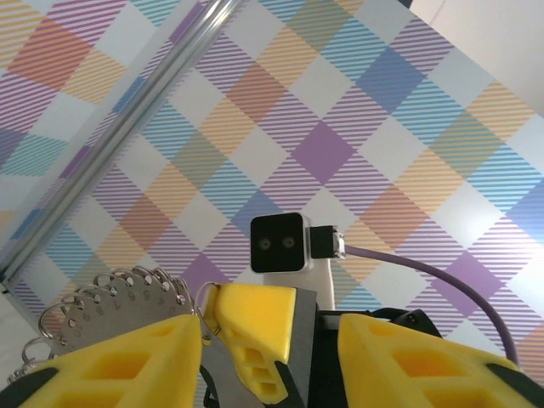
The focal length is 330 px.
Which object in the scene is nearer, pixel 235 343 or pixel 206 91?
pixel 235 343

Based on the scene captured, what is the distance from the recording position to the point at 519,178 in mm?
566

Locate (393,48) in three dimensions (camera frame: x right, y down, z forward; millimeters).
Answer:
(227, -283, 597)

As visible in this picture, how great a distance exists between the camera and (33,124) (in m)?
0.527

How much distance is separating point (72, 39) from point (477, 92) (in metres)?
0.651

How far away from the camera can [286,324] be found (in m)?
0.144

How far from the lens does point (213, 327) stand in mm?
140

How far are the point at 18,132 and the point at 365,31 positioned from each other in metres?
0.611

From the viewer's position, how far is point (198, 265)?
68.4 centimetres

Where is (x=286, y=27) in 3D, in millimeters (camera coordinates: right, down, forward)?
(38, -339, 633)

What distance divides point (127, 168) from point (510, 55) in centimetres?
125.7

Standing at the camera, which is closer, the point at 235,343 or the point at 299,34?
the point at 235,343

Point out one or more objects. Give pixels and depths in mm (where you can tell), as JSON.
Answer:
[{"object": "pastel plaid wall", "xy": [357, 101], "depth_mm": 614}, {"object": "purple cable", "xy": [432, 269]}]

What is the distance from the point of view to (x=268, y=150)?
2.127 ft

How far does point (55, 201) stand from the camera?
70.1 centimetres

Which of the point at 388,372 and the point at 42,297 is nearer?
the point at 388,372

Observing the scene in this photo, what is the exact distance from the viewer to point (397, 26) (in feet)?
1.951

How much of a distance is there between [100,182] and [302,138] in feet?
1.445
